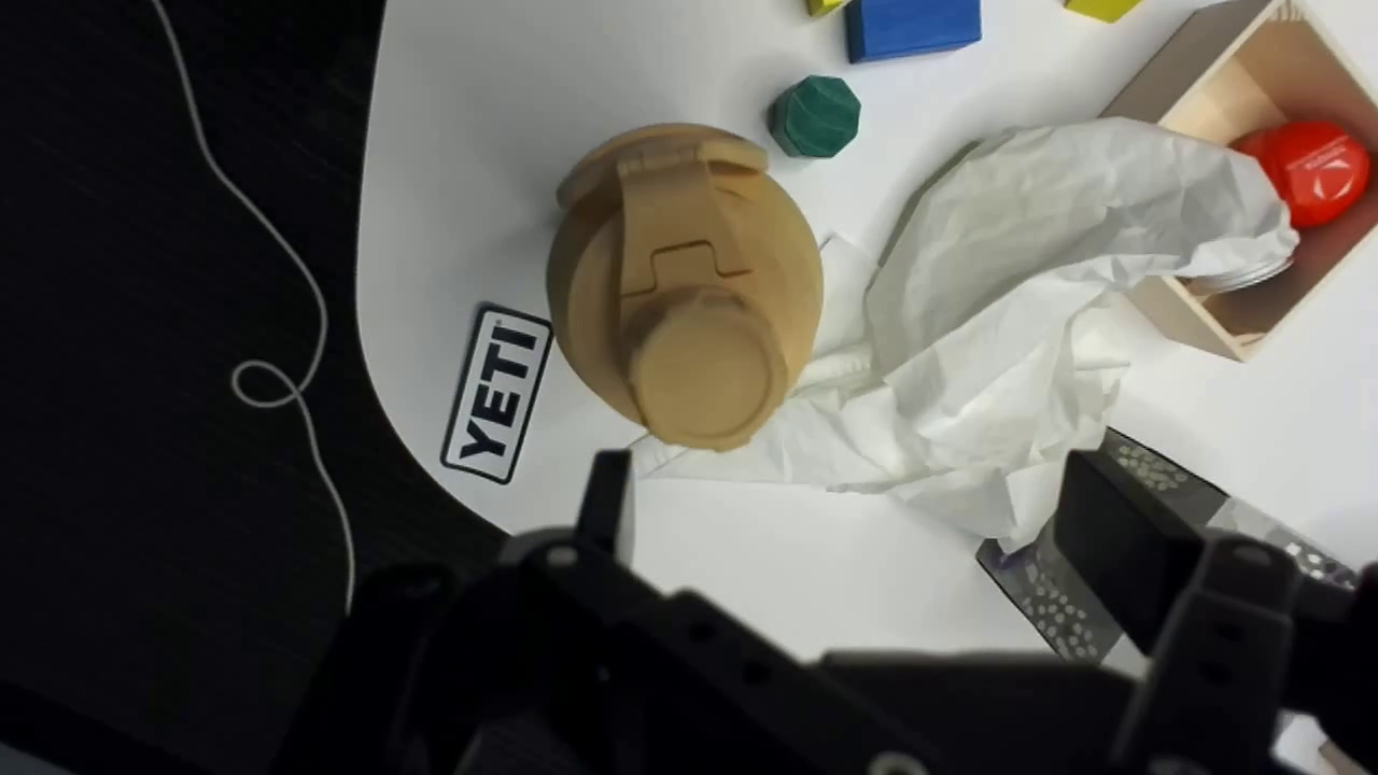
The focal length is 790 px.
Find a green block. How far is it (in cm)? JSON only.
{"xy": [815, 116], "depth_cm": 40.6}
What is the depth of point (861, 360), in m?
0.47
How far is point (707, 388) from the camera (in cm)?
19.8
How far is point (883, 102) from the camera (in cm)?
44.7
